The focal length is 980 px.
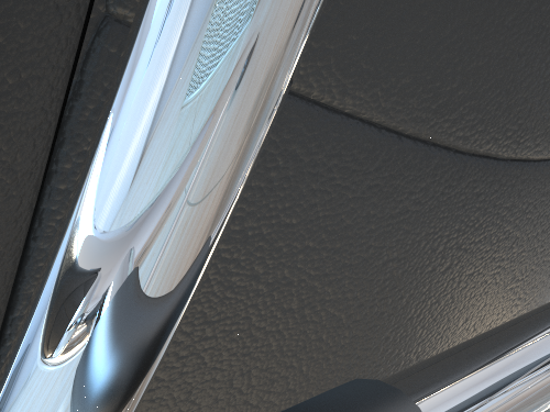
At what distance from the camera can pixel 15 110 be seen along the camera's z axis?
0.24 m

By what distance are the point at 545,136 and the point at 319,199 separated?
12 cm

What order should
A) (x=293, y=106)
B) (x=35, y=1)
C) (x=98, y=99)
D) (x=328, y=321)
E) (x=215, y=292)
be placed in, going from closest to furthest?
(x=35, y=1) → (x=98, y=99) → (x=293, y=106) → (x=215, y=292) → (x=328, y=321)

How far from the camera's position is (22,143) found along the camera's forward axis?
9.7 inches

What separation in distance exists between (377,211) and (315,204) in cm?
3

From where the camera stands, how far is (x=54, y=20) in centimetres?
23

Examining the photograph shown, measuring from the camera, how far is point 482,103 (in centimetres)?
34

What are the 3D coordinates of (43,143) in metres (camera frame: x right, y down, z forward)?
(-0.06, -0.02, 0.26)

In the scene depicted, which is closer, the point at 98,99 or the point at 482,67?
the point at 98,99

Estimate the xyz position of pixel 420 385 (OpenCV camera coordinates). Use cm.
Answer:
(3, 4, 21)

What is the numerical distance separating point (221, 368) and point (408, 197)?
0.29 feet

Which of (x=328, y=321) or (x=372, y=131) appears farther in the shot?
(x=328, y=321)

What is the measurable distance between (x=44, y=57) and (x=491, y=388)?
0.13 meters

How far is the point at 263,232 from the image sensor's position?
1.04 ft

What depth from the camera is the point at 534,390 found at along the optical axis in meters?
0.23

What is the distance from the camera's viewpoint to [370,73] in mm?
303

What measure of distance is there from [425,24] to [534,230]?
0.17 meters

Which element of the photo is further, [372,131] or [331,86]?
[372,131]

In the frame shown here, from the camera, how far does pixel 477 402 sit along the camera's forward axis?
21 cm

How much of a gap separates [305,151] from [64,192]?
76mm

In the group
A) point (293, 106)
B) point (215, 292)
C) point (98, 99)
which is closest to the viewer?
point (98, 99)

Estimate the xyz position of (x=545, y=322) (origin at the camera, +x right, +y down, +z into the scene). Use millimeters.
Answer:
(73, 31, 257)

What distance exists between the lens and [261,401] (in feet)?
1.21
